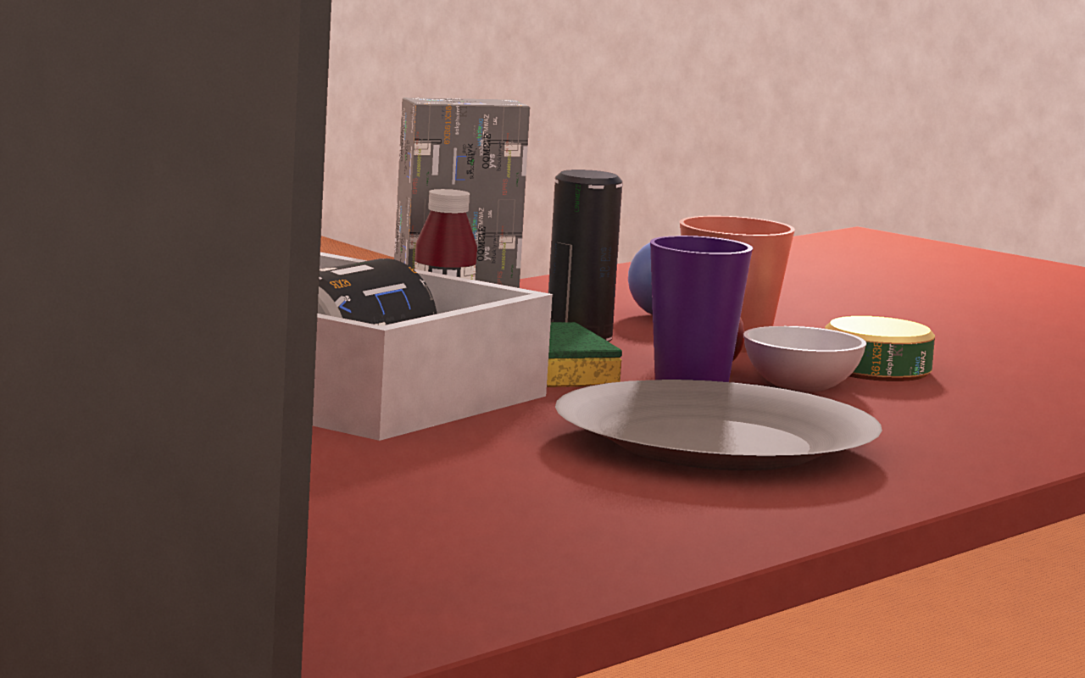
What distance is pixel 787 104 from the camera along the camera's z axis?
6104 mm

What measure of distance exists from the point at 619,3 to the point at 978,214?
1.17 meters

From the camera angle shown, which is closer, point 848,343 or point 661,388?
point 661,388

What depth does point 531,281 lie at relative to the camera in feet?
8.45

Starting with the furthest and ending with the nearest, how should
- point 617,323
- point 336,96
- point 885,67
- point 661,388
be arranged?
point 336,96 > point 885,67 > point 617,323 > point 661,388

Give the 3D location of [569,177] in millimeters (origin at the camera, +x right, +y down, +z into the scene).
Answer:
(21, -125, 2287)

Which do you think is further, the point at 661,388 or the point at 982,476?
the point at 661,388

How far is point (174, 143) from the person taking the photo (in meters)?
1.38

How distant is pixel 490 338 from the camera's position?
205.7 cm

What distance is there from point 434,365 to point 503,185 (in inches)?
11.18

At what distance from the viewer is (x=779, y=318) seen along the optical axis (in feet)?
8.13

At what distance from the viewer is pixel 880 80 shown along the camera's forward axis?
19.309 ft

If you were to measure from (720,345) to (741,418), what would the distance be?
3.19 inches

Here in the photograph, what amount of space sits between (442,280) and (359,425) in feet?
0.70

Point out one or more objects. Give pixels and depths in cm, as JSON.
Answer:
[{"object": "cup", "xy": [697, 305], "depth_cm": 211.8}, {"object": "bowl", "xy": [803, 356], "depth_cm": 216.7}]

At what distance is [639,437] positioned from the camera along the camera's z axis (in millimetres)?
2001

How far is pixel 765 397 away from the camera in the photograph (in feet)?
6.86

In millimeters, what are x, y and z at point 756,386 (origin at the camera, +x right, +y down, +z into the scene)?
(153, 34, 2103)
